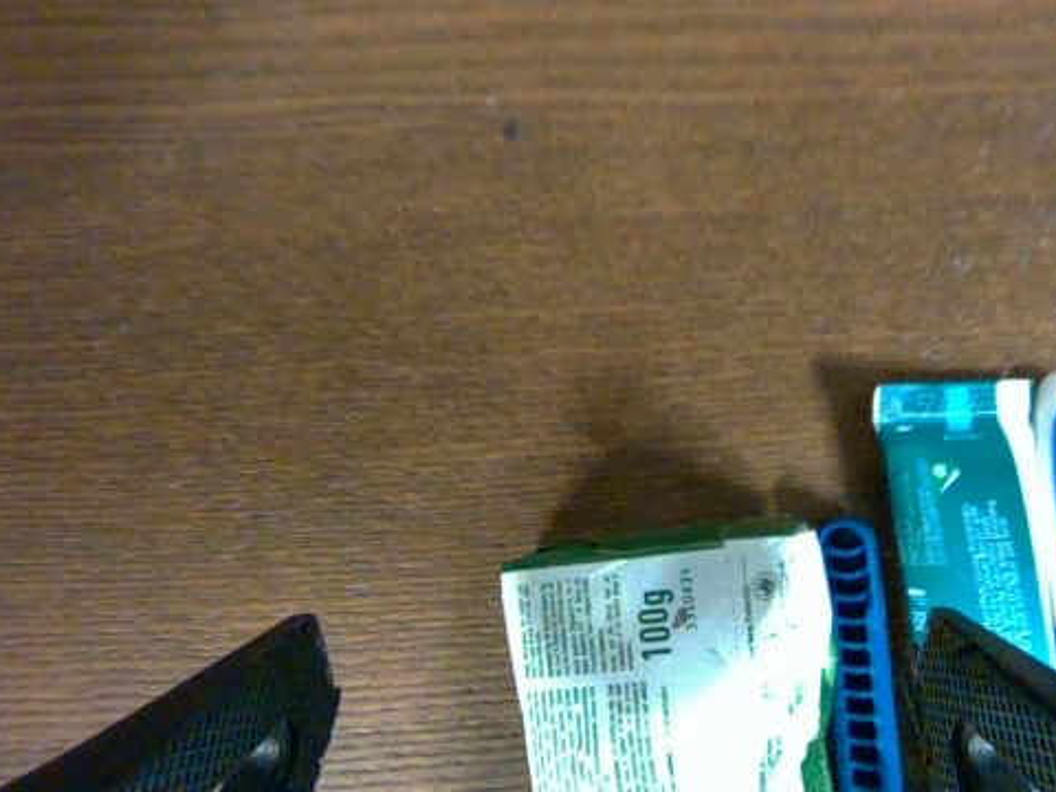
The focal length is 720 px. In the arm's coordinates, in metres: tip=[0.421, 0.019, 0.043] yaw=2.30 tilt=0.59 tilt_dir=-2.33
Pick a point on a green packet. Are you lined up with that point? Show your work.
Green packet: at (667, 625)
Where the gripper would land: (630, 619)
Offset right in the image ≈ 0.006 m
Offset up in the image ≈ 0.000 m
Image right, in the arm's axes = (cos(yaw), sin(yaw)) = (cos(2.30), sin(2.30)) = (-0.666, 0.746)
Image up, in the arm's axes = (-sin(yaw), cos(yaw)) = (-0.746, -0.666)
Move = offset right × image right + offset up × image up = 0.006 × (-0.666, 0.746) + 0.000 × (-0.746, -0.666) = (-0.004, 0.004) m
New position = tip + move = (0.421, 0.019) + (-0.004, 0.004) = (0.417, 0.023) m
Length of the move = √((-0.004)² + 0.004²) = 0.006 m
Lined up (within 0.02 m)? 0.006 < 0.02, so yes
